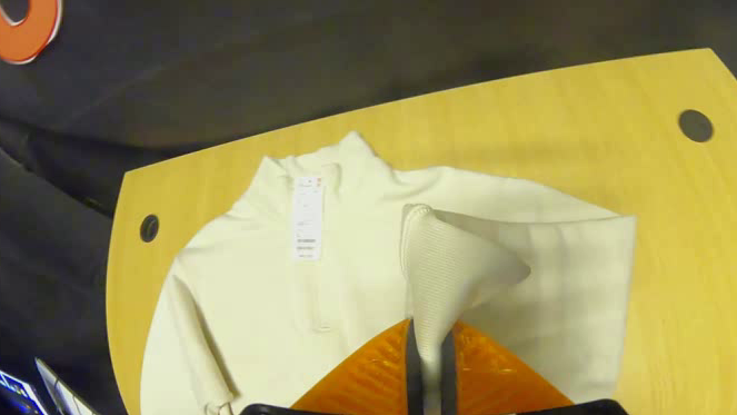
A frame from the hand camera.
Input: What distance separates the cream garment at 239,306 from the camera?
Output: roughly 16.9 inches
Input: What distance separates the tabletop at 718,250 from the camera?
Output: roughly 10.1 inches
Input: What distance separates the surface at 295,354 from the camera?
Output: roughly 15.2 inches
